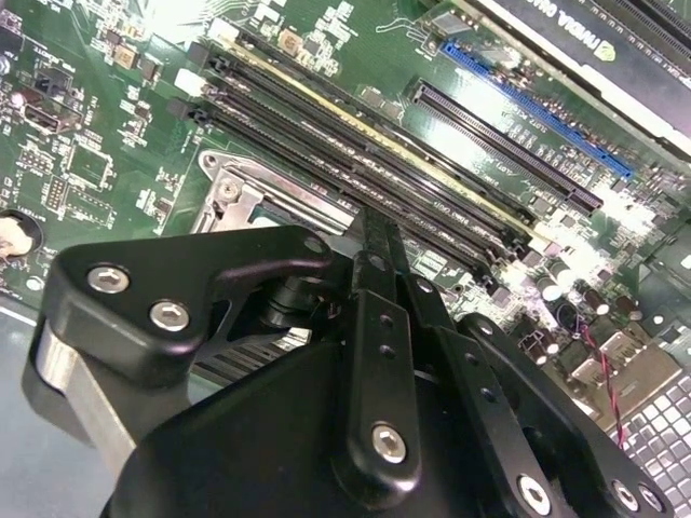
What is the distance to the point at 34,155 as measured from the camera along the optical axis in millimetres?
184

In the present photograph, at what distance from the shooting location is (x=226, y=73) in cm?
15.9

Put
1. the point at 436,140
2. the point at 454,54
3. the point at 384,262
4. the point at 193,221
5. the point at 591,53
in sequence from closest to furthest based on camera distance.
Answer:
the point at 591,53 → the point at 384,262 → the point at 454,54 → the point at 436,140 → the point at 193,221

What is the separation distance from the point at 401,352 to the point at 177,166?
0.465 feet

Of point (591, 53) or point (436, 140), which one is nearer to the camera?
point (591, 53)

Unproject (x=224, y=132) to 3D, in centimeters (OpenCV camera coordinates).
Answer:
(-5.0, -5.2, 17.7)

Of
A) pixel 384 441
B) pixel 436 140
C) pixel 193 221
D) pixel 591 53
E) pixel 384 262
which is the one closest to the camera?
pixel 384 441

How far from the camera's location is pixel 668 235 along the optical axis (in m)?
0.189

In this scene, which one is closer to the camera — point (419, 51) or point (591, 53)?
point (591, 53)

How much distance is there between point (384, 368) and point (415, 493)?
21mm

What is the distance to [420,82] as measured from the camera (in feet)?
0.520

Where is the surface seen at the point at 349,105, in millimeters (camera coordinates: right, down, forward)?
(2, -60, 169)

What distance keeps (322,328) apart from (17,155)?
168mm

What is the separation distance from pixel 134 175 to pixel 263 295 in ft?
0.385

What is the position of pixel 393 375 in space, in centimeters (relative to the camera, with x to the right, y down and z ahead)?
(0.9, 2.1, 7.7)

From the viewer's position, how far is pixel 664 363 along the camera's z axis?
0.604ft

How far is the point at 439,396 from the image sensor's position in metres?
0.088

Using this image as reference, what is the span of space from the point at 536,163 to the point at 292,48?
10.4 cm

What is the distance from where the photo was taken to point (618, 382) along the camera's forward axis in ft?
0.655

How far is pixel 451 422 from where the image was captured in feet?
0.268

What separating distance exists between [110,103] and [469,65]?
14.2 centimetres

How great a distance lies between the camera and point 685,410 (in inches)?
6.67

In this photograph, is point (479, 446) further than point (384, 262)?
No
